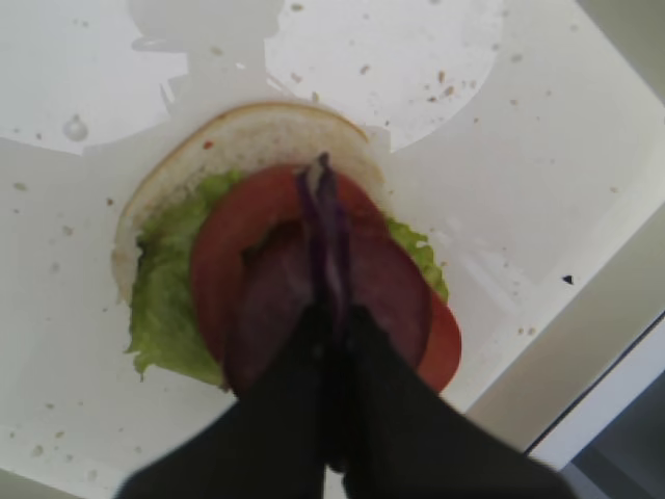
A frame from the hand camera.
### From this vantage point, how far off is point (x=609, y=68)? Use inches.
6.3 inches

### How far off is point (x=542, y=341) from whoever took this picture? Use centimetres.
19.5 centimetres

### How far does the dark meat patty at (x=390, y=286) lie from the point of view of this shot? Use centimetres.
12.8 centimetres

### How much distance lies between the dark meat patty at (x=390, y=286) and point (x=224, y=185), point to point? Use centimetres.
5.1 centimetres

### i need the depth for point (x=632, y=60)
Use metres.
0.160 metres

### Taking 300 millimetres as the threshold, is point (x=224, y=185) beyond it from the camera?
no

